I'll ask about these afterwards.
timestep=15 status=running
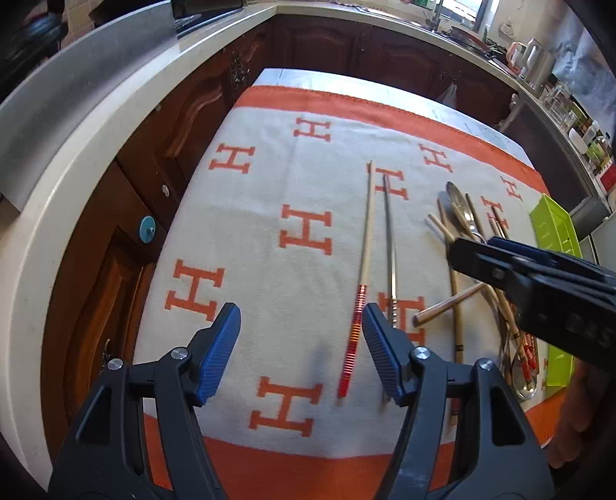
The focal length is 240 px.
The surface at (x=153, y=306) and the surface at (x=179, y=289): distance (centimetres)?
3.0cm
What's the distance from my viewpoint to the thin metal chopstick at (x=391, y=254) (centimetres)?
20.4cm
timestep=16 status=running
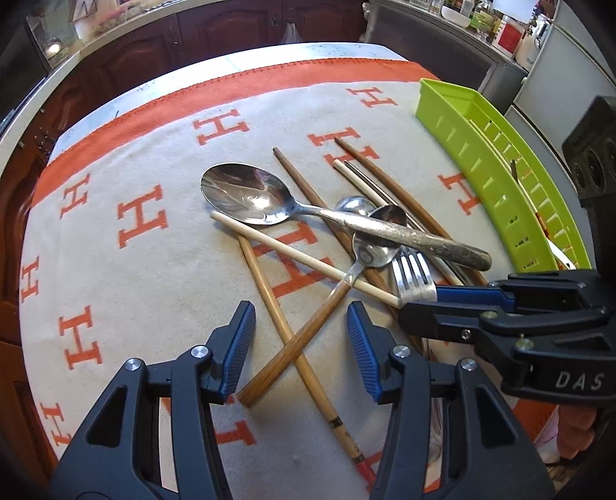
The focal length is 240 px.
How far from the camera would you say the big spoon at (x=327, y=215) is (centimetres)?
14.7cm
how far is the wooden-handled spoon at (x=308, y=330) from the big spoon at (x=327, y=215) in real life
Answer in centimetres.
7.0cm
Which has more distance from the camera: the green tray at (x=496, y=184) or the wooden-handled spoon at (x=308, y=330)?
the green tray
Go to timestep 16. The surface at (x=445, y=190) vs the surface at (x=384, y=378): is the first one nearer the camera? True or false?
false
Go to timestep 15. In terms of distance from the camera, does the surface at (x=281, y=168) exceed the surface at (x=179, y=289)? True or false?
true
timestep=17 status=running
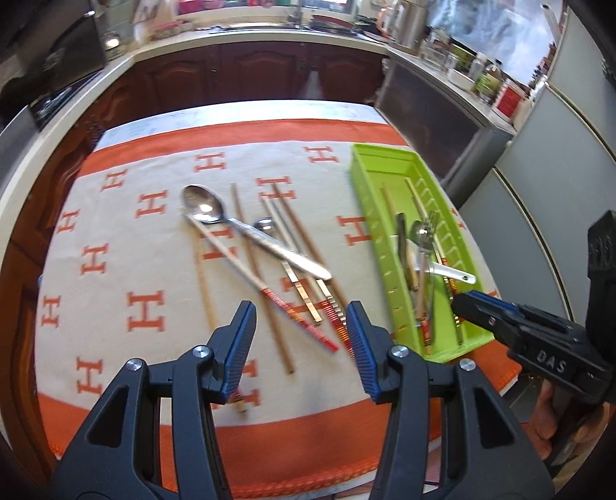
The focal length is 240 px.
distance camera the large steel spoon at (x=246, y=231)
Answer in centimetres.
26.5cm
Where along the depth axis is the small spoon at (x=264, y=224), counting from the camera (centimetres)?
27.5cm
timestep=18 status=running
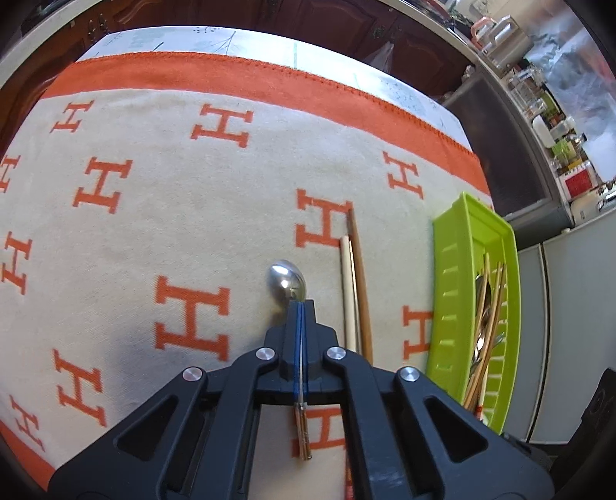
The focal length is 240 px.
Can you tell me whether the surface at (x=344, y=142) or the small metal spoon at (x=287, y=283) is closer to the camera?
the small metal spoon at (x=287, y=283)
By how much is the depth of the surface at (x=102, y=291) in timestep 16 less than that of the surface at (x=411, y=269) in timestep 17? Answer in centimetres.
12.5cm
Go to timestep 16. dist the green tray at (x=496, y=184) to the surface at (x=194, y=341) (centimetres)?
25.5cm
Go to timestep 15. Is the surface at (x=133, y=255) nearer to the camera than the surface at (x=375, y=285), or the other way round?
the surface at (x=375, y=285)
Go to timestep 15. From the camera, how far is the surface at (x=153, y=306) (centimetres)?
16.6cm
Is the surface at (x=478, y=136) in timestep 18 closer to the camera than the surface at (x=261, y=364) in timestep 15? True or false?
false
